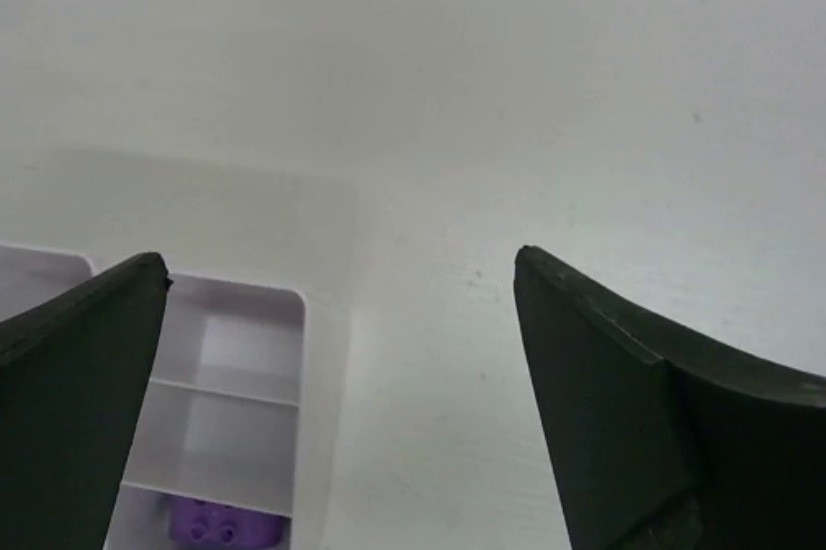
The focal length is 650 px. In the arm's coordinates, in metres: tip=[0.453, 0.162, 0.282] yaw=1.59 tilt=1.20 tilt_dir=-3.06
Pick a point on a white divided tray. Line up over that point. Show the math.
White divided tray: at (218, 424)
Spot straight below the gripper: (415, 344)
Error right in the picture ≈ -0.120 m
Error up in the picture ≈ -0.045 m
Picture right, in the arm's axes = (cos(yaw), sin(yaw)) = (cos(1.59), sin(1.59)) = (-0.019, 1.000)
Picture up, in the arm's axes = (-sin(yaw), cos(yaw)) = (-1.000, -0.019)
Move = error right × picture right + error up × picture up = -0.120 × (-0.019, 1.000) + (-0.045) × (-1.000, -0.019) = (0.047, -0.119) m
New position = tip + move = (0.453, 0.162) + (0.047, -0.119) = (0.500, 0.043) m
Distance to move = √(0.047² + (-0.119)²) = 0.128 m
Already lined up (within 0.02 m)? 0.128 ≥ 0.02, so no
